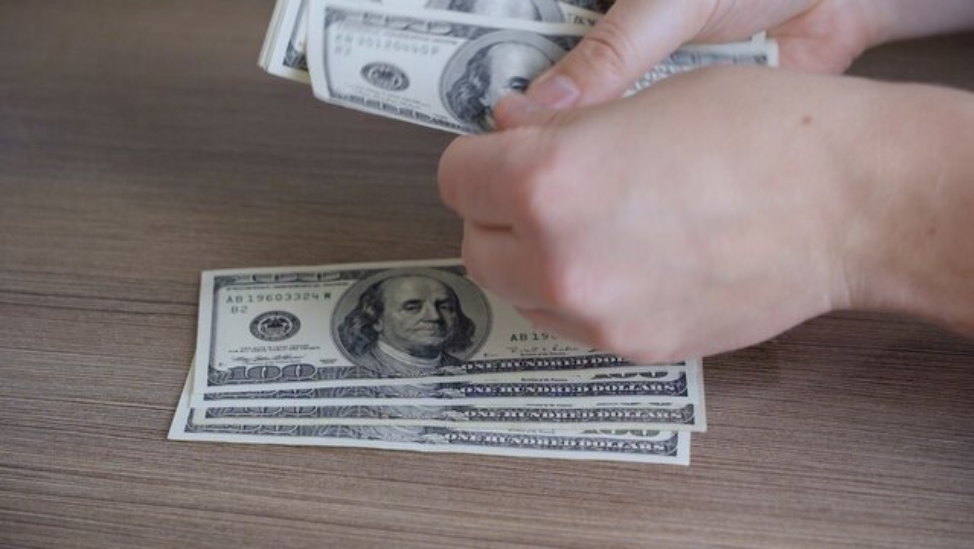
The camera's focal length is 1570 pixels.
the fanned stack of bills at (416, 369) major axis length (metres): 0.160
the hundred dollar bill at (448, 441) longest dimension (metres): 0.154
the hundred dollar bill at (448, 441) range from camera (metres): 0.472
